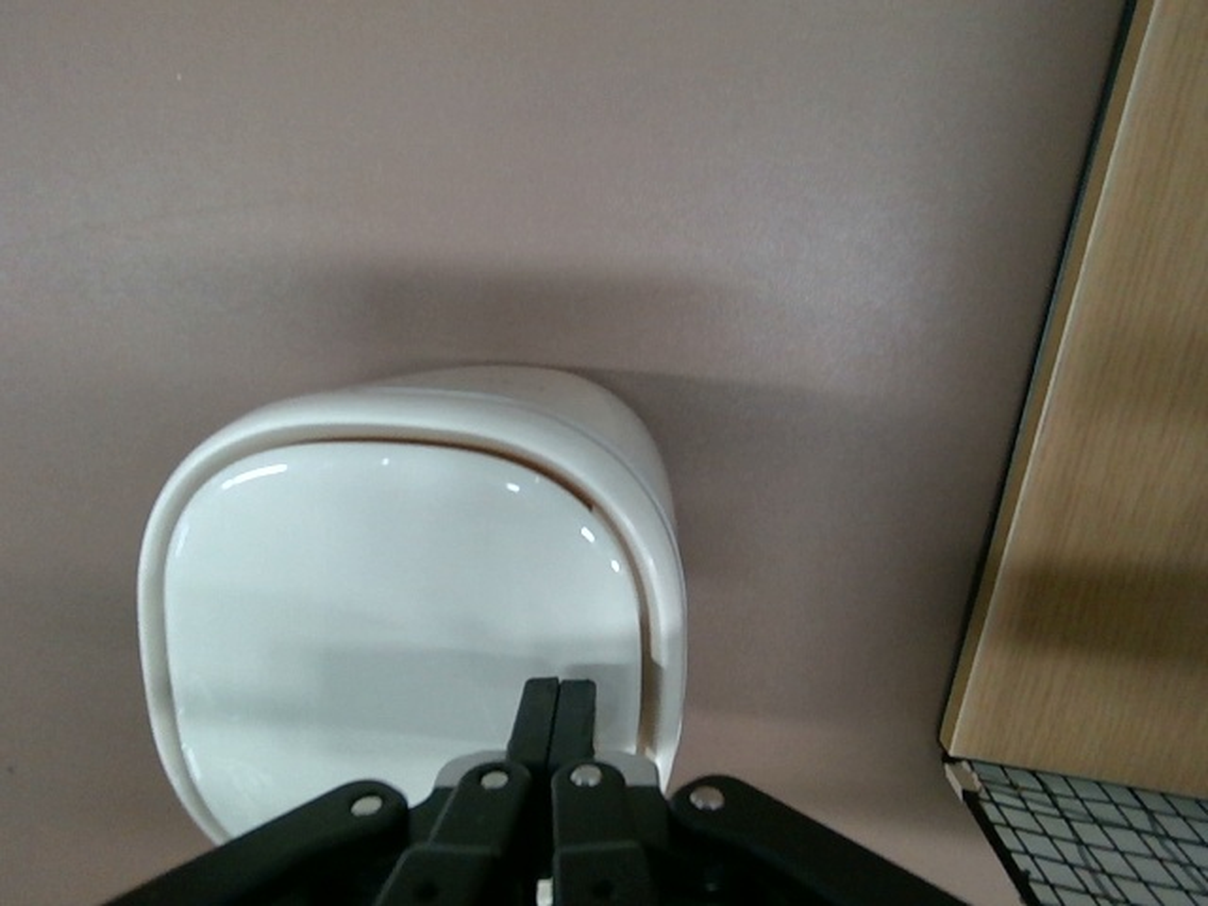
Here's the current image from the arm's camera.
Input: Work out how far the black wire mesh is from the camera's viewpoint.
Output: It's about 25.8 cm away.
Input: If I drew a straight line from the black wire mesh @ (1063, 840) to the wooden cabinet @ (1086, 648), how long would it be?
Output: Somewhere around 7.0 cm.
